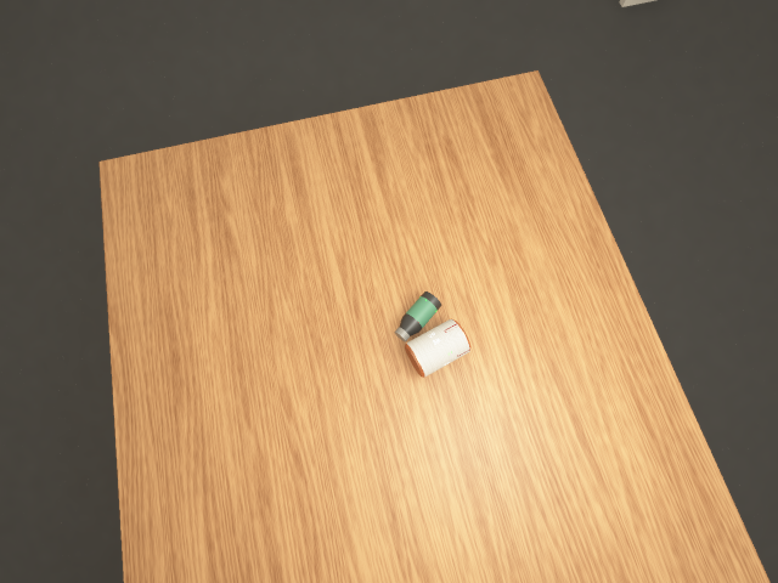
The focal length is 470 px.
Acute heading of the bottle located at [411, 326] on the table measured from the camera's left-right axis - 49 degrees
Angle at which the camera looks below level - 71 degrees
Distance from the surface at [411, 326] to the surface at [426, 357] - 7.9 cm
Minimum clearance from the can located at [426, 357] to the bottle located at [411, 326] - 0.8 cm
